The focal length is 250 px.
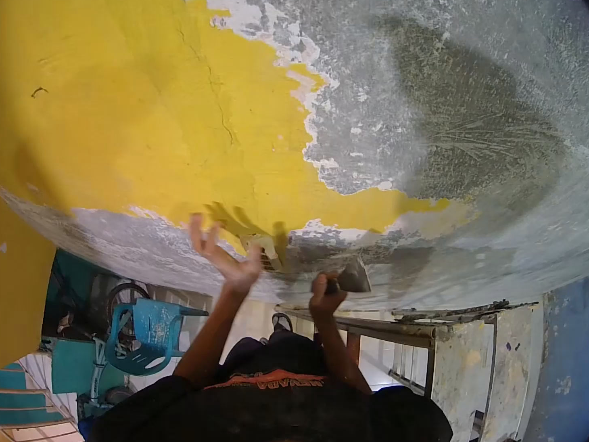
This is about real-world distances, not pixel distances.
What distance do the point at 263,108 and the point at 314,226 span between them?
0.781ft

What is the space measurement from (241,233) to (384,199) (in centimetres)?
25.5

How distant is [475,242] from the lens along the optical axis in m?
0.413

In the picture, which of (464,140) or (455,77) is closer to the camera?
(455,77)

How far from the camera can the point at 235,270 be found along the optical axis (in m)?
0.353

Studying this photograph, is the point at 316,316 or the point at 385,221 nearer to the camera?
the point at 385,221

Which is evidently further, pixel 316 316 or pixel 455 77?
pixel 316 316

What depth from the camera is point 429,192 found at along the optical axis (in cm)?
27.3

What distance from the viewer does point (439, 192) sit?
27.0cm

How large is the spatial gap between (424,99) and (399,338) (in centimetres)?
36.0

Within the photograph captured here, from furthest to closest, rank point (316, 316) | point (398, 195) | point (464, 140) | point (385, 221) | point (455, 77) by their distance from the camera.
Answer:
point (316, 316)
point (385, 221)
point (398, 195)
point (464, 140)
point (455, 77)

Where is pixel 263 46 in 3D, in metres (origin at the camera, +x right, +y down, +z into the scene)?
(-0.018, -0.112, 0.130)

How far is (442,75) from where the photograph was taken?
0.430 ft

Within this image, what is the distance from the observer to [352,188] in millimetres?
285

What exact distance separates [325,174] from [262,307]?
69.42 inches

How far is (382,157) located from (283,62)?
0.133m

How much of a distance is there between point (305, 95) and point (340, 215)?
8.48 inches

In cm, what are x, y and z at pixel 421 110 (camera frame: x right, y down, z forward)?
(10.3, -8.8, 16.6)

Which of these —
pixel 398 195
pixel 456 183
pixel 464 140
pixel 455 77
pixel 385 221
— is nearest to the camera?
pixel 455 77

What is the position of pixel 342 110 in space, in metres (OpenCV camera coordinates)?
(0.039, -0.087, 0.180)

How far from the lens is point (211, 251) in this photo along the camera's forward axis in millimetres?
322

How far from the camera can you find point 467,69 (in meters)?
0.119

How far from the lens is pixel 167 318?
1451 millimetres
